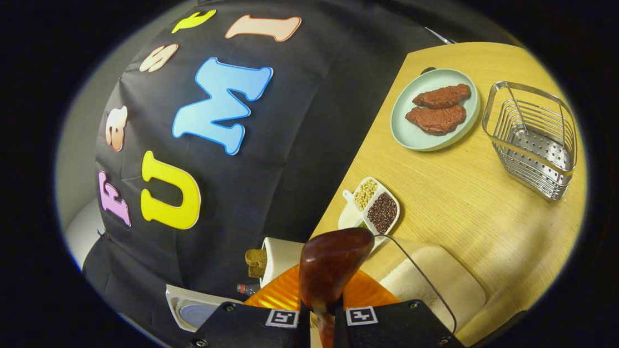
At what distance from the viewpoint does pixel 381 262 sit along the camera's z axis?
260mm

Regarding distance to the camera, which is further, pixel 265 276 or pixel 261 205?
pixel 261 205

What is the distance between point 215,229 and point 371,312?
0.71m

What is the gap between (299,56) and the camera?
1.548 ft

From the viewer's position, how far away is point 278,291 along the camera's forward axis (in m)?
0.09

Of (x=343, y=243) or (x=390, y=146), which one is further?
(x=390, y=146)

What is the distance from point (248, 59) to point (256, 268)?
27.89 inches

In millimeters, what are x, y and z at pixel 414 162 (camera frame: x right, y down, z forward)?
(191, -27, 291)

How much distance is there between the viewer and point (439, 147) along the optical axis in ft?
0.72

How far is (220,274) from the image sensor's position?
0.67 metres

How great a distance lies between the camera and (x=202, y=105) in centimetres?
49.7

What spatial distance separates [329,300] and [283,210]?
1.885 ft

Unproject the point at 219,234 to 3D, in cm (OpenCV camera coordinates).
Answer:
(-36.6, 26.9, 62.3)

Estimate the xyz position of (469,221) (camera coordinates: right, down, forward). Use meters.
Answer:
(0.200, 0.063, 0.150)

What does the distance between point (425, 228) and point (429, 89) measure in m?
0.30

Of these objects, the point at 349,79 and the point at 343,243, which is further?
the point at 349,79

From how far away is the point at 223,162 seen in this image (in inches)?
22.23

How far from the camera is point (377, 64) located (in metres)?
0.48

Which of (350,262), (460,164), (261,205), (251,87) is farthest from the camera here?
(261,205)

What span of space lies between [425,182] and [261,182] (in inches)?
19.48

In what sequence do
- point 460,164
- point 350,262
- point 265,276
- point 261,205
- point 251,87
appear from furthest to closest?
point 261,205 > point 251,87 > point 265,276 > point 460,164 > point 350,262

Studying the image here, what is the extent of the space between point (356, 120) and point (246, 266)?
0.81m

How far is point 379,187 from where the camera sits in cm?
33.7
